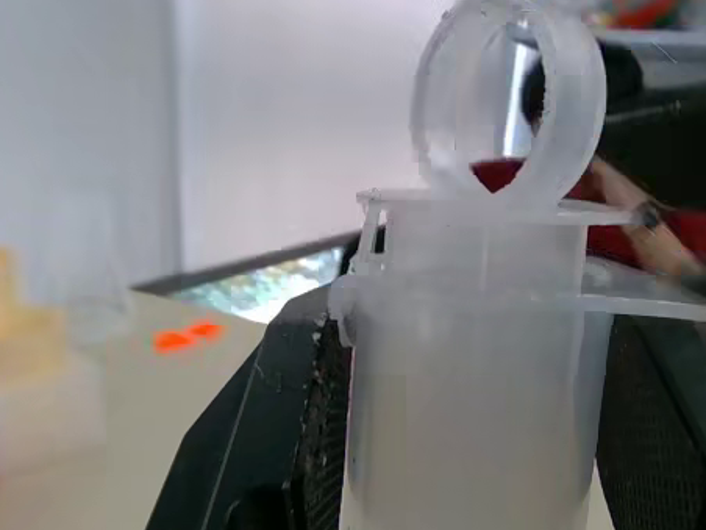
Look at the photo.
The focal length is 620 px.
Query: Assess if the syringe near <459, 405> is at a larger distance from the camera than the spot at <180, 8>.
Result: no
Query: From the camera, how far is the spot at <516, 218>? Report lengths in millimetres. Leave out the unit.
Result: 79
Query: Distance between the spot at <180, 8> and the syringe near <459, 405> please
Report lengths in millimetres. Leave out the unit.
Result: 910
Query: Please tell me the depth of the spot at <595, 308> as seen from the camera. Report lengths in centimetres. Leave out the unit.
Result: 7.8
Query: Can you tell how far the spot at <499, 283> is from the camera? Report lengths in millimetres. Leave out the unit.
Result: 81
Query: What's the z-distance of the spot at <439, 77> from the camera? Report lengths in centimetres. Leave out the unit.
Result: 8.4
